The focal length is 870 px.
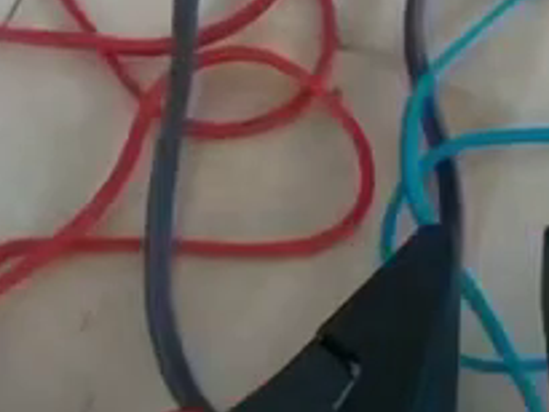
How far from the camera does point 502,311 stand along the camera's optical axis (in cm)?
12.3

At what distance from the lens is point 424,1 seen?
0.429 ft

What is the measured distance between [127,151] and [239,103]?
1.7 cm

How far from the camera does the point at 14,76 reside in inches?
5.39

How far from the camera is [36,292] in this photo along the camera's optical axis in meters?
0.130

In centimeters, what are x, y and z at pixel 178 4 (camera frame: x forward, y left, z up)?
(13.6, 1.4, 3.1)

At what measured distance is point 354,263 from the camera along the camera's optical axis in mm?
126

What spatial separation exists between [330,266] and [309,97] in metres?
0.025

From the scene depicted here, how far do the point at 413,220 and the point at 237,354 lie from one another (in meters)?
0.031

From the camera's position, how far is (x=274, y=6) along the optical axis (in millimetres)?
135

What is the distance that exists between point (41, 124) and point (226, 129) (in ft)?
0.088

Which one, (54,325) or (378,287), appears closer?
(378,287)

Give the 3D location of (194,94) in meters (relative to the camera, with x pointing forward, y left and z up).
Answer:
(0.134, 0.011, 0.017)

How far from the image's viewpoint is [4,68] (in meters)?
0.137

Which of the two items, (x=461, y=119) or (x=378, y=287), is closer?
(x=378, y=287)

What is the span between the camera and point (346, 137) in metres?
0.130
